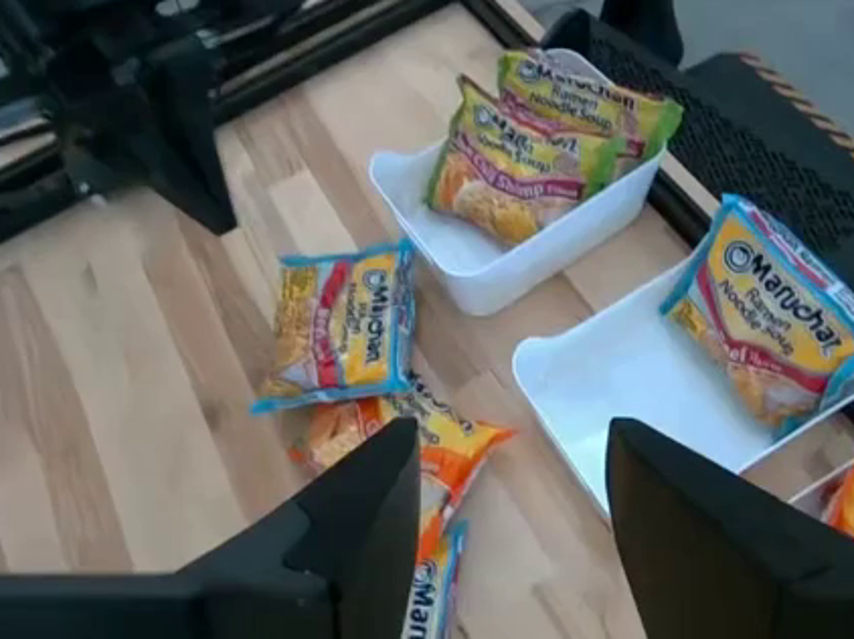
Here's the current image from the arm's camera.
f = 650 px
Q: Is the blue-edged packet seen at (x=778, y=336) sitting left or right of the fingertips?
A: right
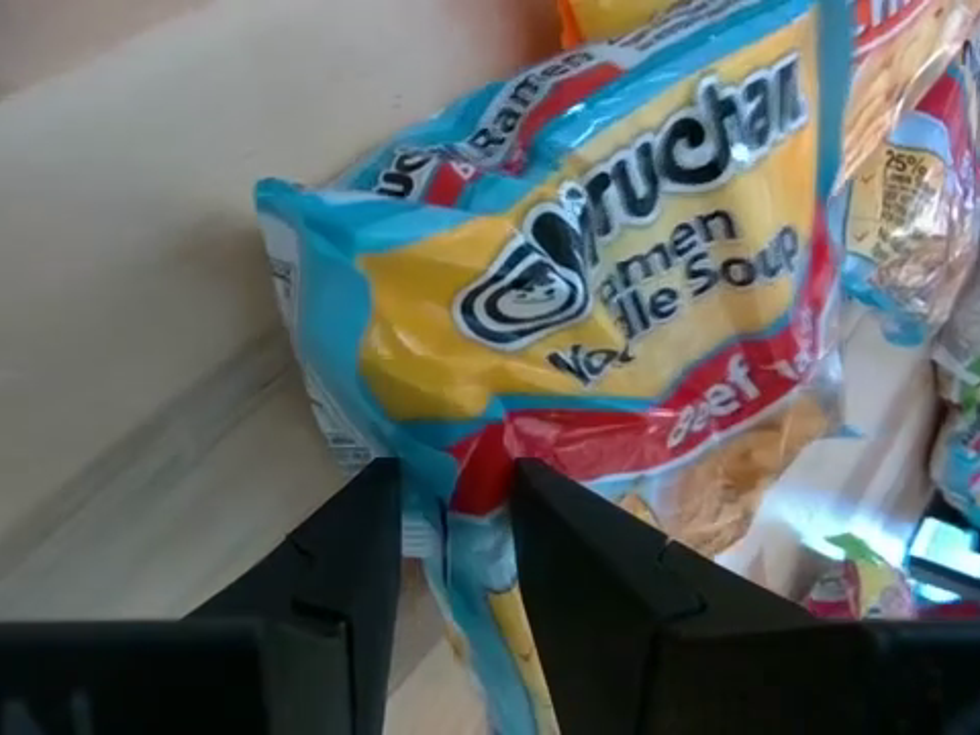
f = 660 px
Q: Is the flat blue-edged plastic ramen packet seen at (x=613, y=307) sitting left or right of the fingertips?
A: right
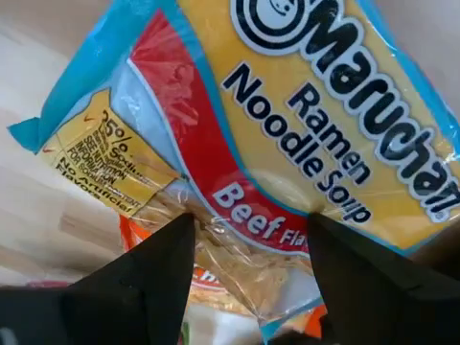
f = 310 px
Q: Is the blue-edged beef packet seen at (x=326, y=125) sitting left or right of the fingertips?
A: right
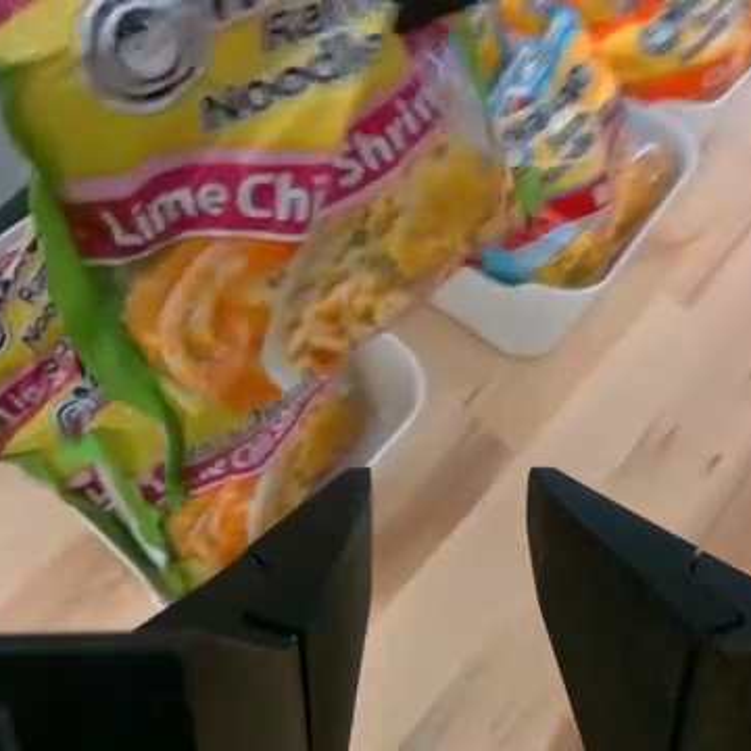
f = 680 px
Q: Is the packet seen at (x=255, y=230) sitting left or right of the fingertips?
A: left
